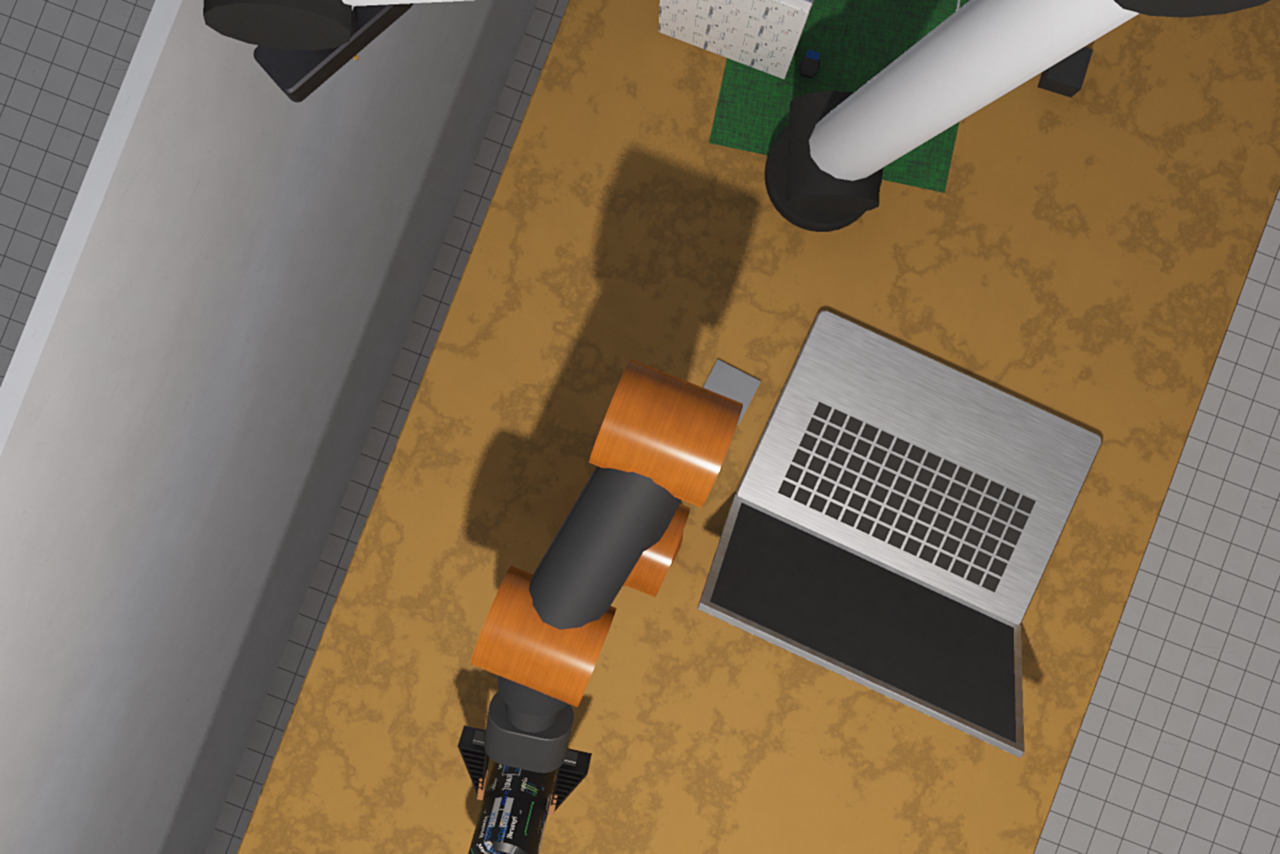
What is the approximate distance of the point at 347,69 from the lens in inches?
61.86

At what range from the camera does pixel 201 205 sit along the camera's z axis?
1.299 m

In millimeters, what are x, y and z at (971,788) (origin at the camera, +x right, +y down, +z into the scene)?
(366, 399, 1513)

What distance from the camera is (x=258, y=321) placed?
5.243 ft

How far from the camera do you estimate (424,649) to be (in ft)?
4.980

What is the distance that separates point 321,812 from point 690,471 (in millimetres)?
670

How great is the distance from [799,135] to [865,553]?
459 millimetres

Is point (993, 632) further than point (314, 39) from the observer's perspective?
Yes

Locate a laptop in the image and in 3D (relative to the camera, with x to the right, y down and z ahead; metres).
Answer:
[900, 526], at (0.287, 0.110, 1.510)

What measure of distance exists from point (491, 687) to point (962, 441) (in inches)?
23.16

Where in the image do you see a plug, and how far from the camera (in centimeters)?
(809, 64), 153.0 centimeters

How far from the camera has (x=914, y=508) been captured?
151.0 centimetres

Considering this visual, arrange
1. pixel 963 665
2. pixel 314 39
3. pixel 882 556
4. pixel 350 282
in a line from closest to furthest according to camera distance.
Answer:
1. pixel 314 39
2. pixel 963 665
3. pixel 882 556
4. pixel 350 282

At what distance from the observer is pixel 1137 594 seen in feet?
8.010

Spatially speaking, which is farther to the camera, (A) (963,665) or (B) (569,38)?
(B) (569,38)

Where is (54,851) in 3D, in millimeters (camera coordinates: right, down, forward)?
(-682, 494, 1594)

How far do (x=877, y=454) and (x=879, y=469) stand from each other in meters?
0.017

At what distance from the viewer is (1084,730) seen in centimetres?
243.3

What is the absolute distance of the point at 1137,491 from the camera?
1524 millimetres
